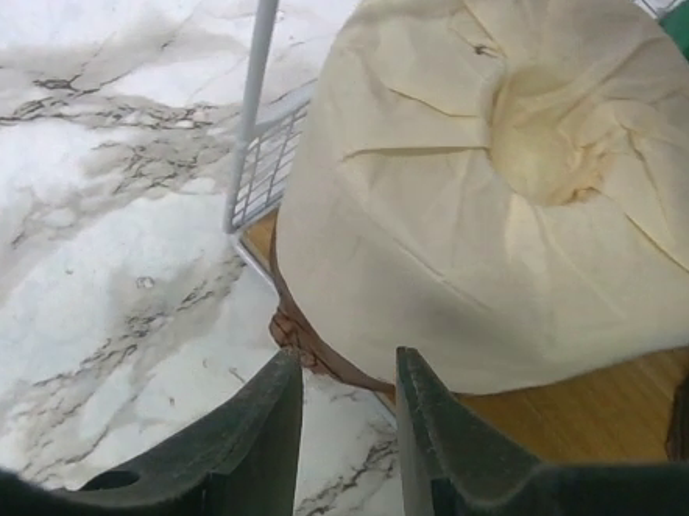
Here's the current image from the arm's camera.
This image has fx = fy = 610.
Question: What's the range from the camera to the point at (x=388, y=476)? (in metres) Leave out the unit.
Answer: 0.24

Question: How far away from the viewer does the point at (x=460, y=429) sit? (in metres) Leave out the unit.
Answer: 0.09

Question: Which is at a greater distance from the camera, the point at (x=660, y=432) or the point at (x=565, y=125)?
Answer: point at (x=660, y=432)

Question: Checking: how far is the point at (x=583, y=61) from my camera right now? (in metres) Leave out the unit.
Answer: 0.15

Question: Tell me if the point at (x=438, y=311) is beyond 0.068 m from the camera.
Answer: Yep.

